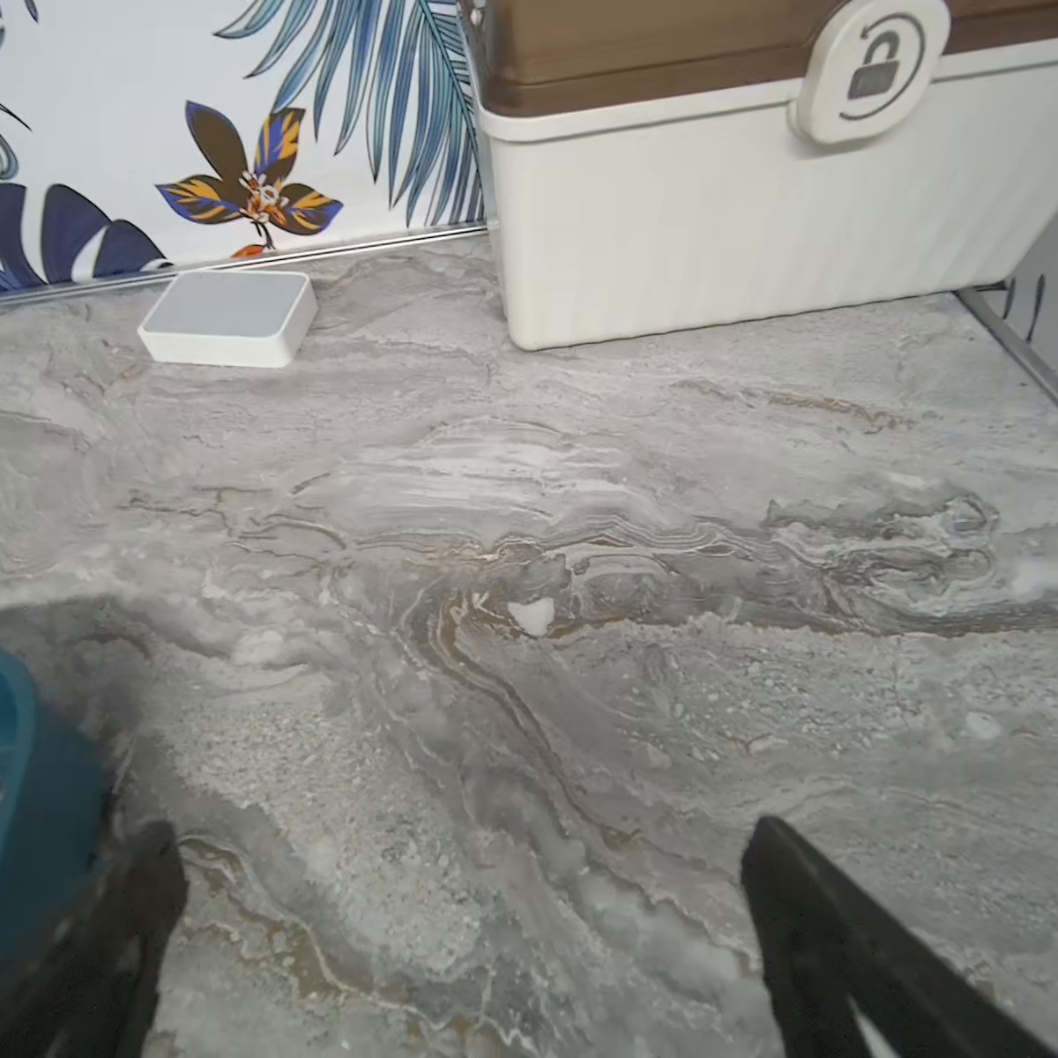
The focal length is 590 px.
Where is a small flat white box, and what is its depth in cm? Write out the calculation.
Position in the image: (232, 315)
Endpoints: (142, 320), (313, 320)
Size in pixels = 313 − 142 = 171 px
Physical size ≈ 11.6 cm
Depth = focal length × physical size / size in pixels = 590 × 11.6 / 171 = 40.0 cm
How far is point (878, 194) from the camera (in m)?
0.309
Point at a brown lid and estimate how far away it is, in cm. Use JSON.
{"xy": [654, 48], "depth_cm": 25.6}
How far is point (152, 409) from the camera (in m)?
0.387
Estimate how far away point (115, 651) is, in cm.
28.9
